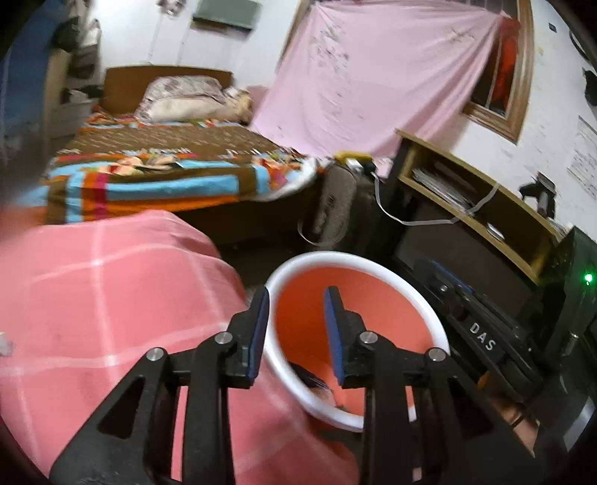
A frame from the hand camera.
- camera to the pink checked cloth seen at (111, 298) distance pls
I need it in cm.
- 14.5 centimetres
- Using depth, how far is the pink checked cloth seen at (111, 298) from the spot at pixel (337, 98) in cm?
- 141.5 centimetres
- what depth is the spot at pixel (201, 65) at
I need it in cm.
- 179.2 centimetres
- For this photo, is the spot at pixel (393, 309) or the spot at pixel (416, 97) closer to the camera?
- The spot at pixel (393, 309)
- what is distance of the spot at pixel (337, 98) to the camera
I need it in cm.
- 117.1 centimetres
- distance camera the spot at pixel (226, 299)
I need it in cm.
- 21.4 centimetres
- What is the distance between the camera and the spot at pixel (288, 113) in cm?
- 146.3 centimetres
